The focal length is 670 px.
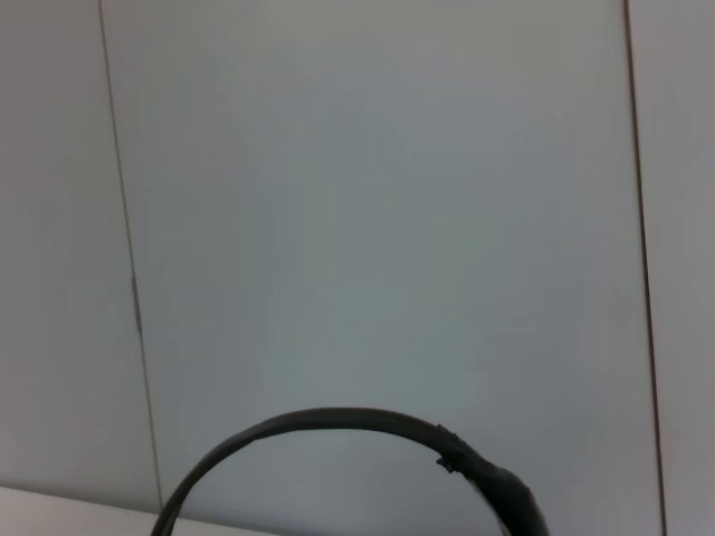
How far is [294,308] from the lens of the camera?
1.608 ft

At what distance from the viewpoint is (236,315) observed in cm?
51.6

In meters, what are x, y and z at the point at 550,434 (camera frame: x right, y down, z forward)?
(0.113, 0.101, 0.416)

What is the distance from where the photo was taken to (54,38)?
0.566m

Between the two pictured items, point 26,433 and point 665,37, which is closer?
point 665,37

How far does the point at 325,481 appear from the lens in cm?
49.7

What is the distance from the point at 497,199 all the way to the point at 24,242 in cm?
43.8

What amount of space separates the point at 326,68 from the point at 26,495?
0.496 m

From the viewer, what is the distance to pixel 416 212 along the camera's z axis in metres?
0.437

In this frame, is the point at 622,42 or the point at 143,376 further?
the point at 143,376

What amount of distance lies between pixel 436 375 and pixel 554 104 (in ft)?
0.605

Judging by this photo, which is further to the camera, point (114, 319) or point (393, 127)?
point (114, 319)

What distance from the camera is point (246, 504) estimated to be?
21.05 inches

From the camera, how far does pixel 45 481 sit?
646 mm

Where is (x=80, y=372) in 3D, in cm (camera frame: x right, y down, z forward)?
(-25.1, 9.1, 60.3)

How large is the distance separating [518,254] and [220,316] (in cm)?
23.8

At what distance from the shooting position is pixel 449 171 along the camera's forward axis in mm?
423
